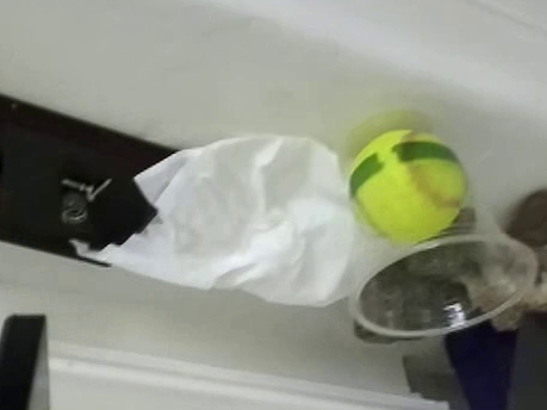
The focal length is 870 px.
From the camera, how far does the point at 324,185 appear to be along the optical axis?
0.553m

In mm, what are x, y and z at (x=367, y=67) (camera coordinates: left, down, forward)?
(-49, -75, 496)

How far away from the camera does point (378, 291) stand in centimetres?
57.0

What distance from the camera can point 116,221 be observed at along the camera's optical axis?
536mm

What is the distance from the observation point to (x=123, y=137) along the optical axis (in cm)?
50.1

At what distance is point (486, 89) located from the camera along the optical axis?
53.5 cm

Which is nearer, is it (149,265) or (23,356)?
(23,356)

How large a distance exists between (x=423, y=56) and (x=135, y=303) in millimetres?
273

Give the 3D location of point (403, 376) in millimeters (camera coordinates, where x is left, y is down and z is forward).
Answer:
(-109, 148, 783)

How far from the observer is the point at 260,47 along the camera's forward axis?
1.537 ft

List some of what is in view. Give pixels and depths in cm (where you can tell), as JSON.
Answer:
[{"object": "tennis ball", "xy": [406, 181], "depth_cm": 49.8}, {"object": "clear cup", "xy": [443, 285]}]

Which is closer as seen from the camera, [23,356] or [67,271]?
[23,356]

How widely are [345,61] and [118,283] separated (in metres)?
0.237

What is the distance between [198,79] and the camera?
18.75 inches

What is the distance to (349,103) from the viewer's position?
20.29 inches

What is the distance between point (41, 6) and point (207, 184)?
0.518ft

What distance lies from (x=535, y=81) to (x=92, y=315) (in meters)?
0.329

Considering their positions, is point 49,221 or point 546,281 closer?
point 49,221
